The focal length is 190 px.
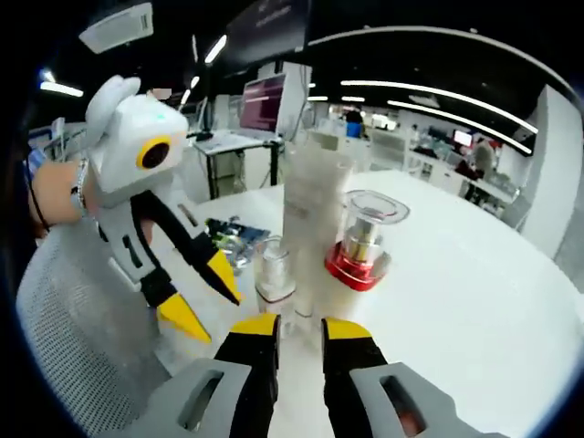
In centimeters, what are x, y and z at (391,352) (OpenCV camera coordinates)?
(10.2, 14.6, 17.3)

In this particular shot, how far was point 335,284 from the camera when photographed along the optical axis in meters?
0.119

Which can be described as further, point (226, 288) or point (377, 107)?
point (377, 107)

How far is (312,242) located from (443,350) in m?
0.231

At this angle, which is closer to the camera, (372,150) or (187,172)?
(187,172)

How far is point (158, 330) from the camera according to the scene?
164 mm

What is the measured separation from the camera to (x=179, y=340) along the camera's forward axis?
16.2 cm

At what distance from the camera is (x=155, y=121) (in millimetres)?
78

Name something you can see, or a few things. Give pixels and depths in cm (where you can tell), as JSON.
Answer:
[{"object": "small clear-capped bottle", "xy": [274, 274]}, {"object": "tall white tube", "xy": [310, 214], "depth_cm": 13.1}, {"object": "clear cap", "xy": [360, 251]}, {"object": "white mesh basket", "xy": [73, 347]}]

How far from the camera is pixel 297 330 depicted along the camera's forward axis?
20.0 cm

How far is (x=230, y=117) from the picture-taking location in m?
3.964

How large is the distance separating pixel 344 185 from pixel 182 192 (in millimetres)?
141

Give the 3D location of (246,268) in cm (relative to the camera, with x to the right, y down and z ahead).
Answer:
(-8.5, 6.3, 27.9)

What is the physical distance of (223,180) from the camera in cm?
234.4

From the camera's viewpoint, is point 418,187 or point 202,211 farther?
point 418,187

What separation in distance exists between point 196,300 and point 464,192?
2.621 m

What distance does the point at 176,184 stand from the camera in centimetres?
14.7

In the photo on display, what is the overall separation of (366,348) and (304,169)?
11.2cm
